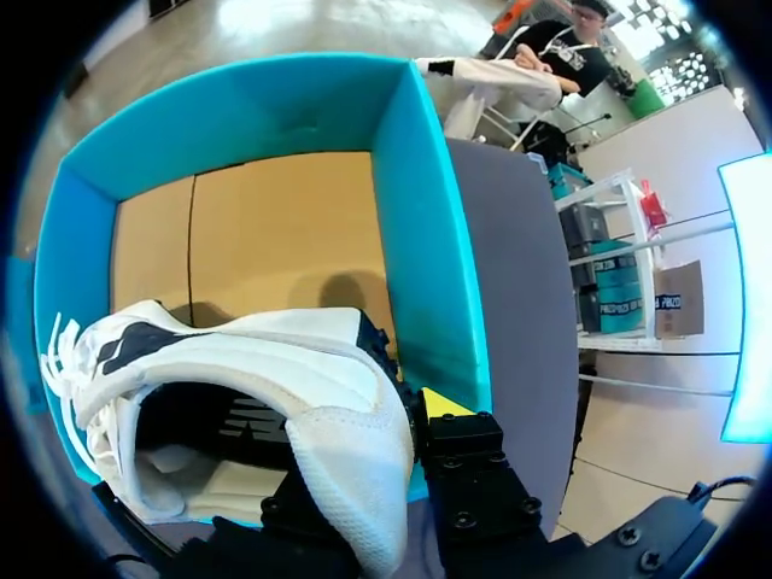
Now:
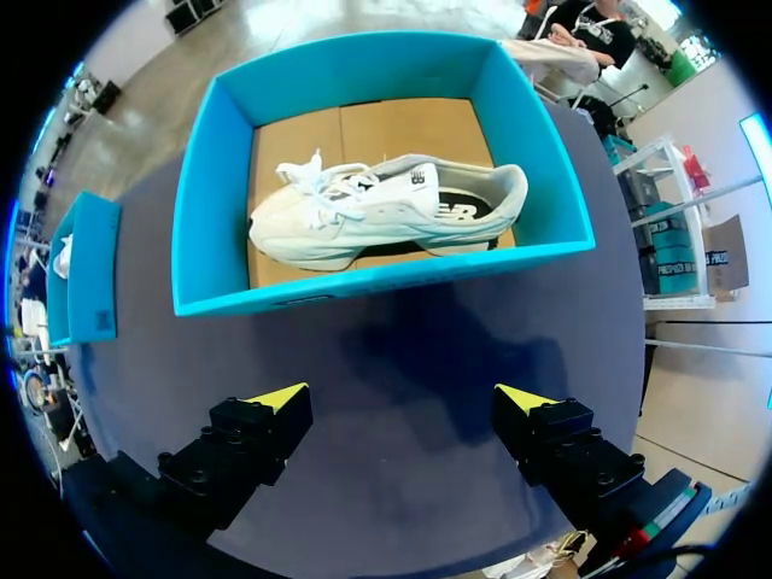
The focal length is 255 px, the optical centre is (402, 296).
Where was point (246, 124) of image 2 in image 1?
[106, 202]
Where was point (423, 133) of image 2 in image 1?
[289, 216]
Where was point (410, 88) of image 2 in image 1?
[280, 141]
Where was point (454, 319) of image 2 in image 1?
hidden
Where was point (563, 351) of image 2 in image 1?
hidden
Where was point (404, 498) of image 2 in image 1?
out of view
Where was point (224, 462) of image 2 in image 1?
on the gripper
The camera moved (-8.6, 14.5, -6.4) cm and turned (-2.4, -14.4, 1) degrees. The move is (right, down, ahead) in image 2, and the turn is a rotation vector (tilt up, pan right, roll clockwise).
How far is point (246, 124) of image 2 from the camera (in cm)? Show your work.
Same point in image 1: (106, 202)
Lens distortion: too large to triangulate
Depth by eye: about 26.6 cm
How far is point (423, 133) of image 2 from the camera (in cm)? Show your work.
Same point in image 1: (289, 216)
Lens distortion: too large to triangulate
Depth by eye: about 31.0 cm
